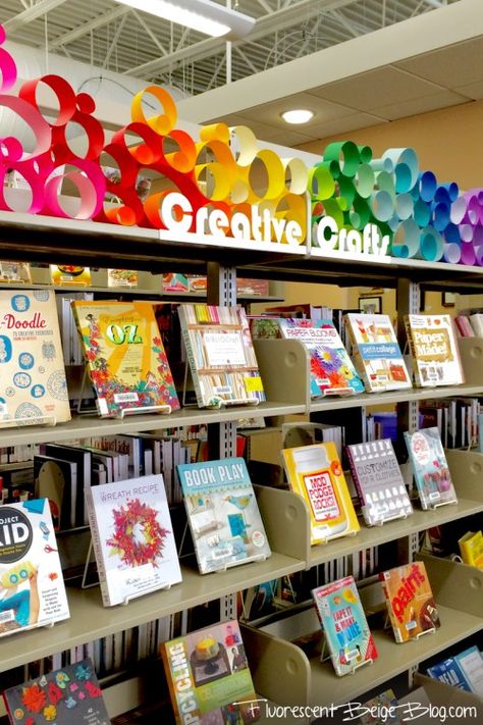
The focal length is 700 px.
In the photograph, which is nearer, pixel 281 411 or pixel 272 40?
pixel 281 411

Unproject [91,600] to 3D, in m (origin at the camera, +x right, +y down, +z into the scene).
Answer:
(-0.42, 0.66, 1.94)

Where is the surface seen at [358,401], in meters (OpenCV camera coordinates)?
(0.42, 0.14, 2.50)

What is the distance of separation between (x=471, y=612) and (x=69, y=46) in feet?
21.8

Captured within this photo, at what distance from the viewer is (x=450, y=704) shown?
2725mm

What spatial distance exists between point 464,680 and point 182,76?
7.12m

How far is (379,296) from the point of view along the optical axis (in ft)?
20.1

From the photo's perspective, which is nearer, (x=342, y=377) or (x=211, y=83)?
(x=342, y=377)

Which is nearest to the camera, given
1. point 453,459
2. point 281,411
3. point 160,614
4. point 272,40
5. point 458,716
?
point 160,614

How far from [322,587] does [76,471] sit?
103 centimetres

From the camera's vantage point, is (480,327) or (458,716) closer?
(458,716)

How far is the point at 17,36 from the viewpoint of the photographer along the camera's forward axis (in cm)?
671

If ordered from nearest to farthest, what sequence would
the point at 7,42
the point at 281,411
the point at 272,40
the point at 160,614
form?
the point at 160,614 < the point at 281,411 < the point at 7,42 < the point at 272,40

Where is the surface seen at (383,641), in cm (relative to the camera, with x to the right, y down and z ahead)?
(56, 110, 276)

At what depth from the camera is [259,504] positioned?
2.39 meters

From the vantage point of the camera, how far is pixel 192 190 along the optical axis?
6.61ft

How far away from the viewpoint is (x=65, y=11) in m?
6.26

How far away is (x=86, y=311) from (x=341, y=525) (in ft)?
3.93

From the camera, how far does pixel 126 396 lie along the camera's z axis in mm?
2000

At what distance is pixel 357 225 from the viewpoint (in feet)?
8.45

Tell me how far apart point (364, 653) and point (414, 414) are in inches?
42.7

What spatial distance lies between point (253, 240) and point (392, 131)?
4102mm

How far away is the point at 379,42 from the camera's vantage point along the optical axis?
4.39 meters
